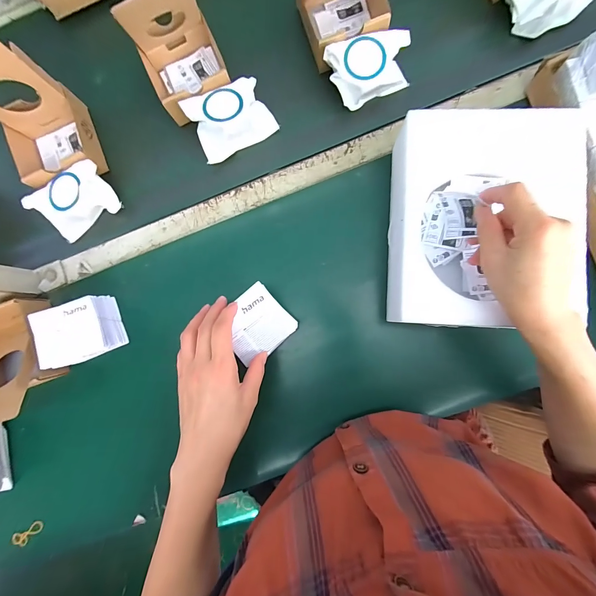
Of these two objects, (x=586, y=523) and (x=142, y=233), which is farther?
(x=142, y=233)

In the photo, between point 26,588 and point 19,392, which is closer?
point 19,392

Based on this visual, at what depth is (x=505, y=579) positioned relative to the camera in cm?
16.8

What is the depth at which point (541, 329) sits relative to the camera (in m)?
0.259

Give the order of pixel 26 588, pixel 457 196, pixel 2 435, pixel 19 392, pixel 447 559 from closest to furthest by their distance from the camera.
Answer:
pixel 447 559 → pixel 457 196 → pixel 19 392 → pixel 2 435 → pixel 26 588

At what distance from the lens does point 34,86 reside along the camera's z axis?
0.378 m

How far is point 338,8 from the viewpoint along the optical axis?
41.9 centimetres

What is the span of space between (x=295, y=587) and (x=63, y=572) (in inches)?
73.80

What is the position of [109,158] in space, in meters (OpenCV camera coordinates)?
(-0.284, -0.210, 0.442)

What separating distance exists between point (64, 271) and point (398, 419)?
1.633 feet

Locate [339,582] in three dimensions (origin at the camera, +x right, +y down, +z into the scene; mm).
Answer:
(26, 180, 186)

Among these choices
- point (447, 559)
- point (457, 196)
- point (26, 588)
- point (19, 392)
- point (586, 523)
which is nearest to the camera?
point (447, 559)

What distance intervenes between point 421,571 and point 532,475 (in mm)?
138

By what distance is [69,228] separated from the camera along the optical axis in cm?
42.1

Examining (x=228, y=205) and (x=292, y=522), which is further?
(x=228, y=205)

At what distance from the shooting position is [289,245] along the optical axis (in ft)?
1.416

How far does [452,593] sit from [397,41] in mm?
539

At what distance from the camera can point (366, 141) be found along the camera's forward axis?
408mm

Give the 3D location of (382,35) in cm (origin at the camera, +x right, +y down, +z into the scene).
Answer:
(10.8, -33.5, 37.5)

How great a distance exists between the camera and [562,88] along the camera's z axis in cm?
34.8

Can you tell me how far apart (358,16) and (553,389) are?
1.746 ft

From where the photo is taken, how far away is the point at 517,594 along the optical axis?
16.1 centimetres

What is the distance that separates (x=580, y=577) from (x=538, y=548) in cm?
1.9
